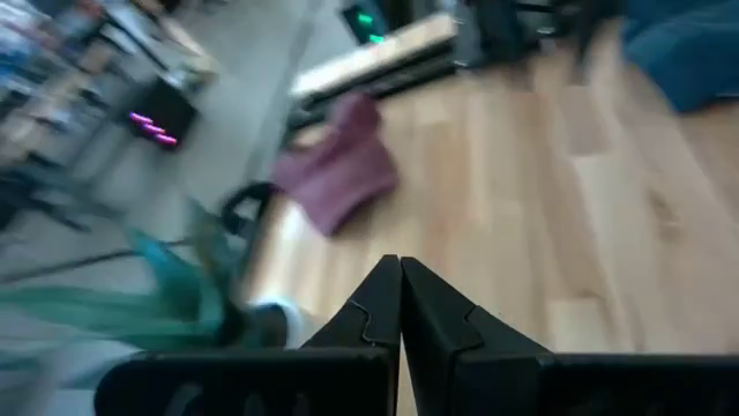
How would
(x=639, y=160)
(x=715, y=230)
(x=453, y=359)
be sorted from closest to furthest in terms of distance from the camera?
(x=453, y=359) < (x=715, y=230) < (x=639, y=160)

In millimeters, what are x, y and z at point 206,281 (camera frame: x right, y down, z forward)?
(-106, 45, 237)

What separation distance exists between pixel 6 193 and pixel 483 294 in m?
4.152

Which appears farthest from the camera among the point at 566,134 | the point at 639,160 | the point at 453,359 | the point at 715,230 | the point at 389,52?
the point at 389,52

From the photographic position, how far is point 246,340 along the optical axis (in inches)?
11.09

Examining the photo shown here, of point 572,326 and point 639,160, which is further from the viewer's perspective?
point 639,160

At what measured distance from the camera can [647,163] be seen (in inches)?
13.04

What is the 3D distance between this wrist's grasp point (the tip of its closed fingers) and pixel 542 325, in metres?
0.240

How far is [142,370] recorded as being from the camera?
3.4 centimetres

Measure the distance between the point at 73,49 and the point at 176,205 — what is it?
198.0cm

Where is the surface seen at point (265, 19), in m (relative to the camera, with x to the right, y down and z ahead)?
(-1.260, -2.256, 4.366)

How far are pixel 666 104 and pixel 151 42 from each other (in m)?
5.039

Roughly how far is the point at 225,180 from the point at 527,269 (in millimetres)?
2634

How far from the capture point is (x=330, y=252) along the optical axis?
0.462 m

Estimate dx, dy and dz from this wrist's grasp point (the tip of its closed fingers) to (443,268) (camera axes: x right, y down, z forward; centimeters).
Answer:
(6.1, 3.8, 26.3)

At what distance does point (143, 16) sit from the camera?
408.1 cm

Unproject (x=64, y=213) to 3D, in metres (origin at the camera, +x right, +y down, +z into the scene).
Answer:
(-2.819, 0.020, 3.382)

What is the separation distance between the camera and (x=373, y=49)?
27.32 inches

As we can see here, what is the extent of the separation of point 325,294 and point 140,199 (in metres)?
3.407

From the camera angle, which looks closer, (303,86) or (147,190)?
(303,86)

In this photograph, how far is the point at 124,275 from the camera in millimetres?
2556

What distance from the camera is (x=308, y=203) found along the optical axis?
49.1 centimetres

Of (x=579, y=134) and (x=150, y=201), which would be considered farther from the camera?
(x=150, y=201)

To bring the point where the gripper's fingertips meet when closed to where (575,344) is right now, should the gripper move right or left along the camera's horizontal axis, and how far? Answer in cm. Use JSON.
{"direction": "right", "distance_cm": 14.4}

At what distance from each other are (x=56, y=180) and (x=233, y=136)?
1.602 m

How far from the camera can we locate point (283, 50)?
354.6cm

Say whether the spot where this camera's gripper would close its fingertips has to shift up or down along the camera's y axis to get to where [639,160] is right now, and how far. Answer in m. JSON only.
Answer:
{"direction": "up", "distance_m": 0.066}
